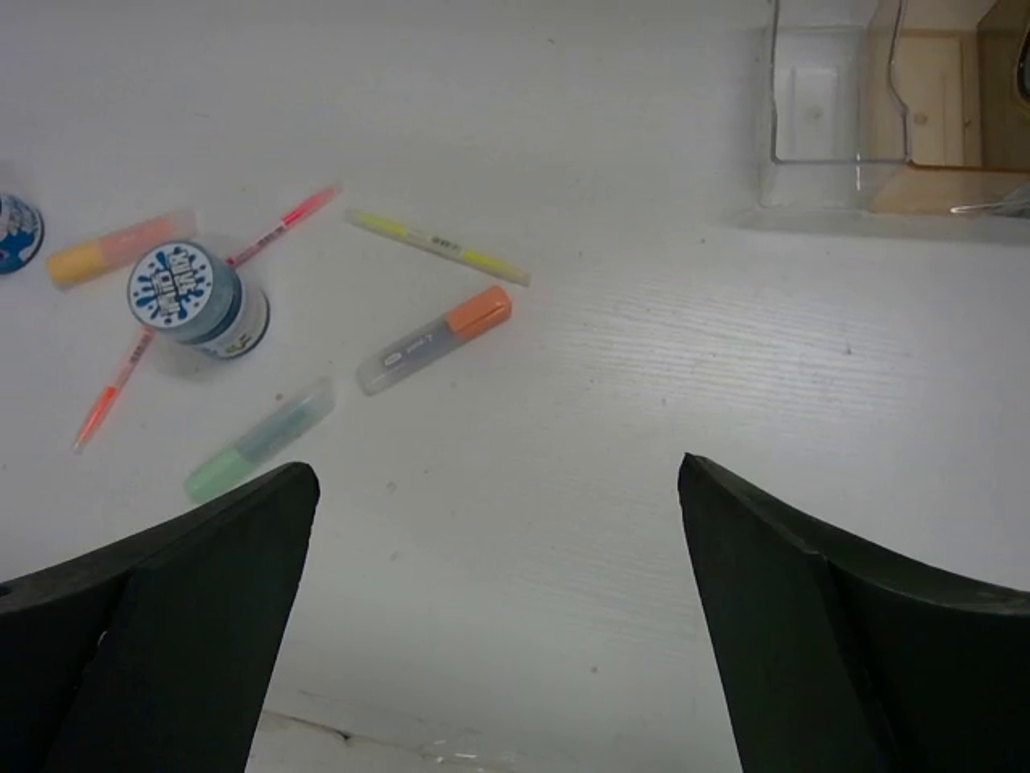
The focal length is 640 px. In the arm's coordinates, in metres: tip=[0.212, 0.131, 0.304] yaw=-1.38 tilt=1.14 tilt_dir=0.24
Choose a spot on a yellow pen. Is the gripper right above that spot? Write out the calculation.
Yellow pen: at (380, 226)
Spot straight below the gripper: (561, 530)
Offset right in the image ≈ -0.127 m
Offset up in the image ≈ 0.224 m
Image right, in the arm's axes = (cos(yaw), sin(yaw)) = (cos(-1.38), sin(-1.38)) = (0.190, -0.982)
Image up, in the arm's axes = (-sin(yaw), cos(yaw)) = (0.982, 0.190)
Move = offset right * image right + offset up * image up = -0.127 * (0.190, -0.982) + 0.224 * (0.982, 0.190) = (0.196, 0.167) m
Target = tip + move = (0.212, 0.131) + (0.196, 0.167) = (0.408, 0.298) m
Length of the move = sqrt(0.196^2 + 0.167^2) = 0.257 m
Lined up (within 0.02 m)? 0.257 >= 0.02, so no
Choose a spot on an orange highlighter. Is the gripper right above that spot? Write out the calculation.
Orange highlighter: at (488, 310)
Spot straight below the gripper: (561, 530)
Offset right in the image ≈ -0.044 m
Offset up in the image ≈ 0.150 m
Image right, in the arm's axes = (cos(yaw), sin(yaw)) = (cos(-1.38), sin(-1.38)) = (0.190, -0.982)
Image up, in the arm's axes = (-sin(yaw), cos(yaw)) = (0.982, 0.190)
Move = offset right * image right + offset up * image up = -0.044 * (0.190, -0.982) + 0.150 * (0.982, 0.190) = (0.139, 0.072) m
Target = tip + move = (0.212, 0.131) + (0.139, 0.072) = (0.351, 0.203) m
Length of the move = sqrt(0.139^2 + 0.072^2) = 0.157 m
Lined up (within 0.02 m)? 0.157 >= 0.02, so no
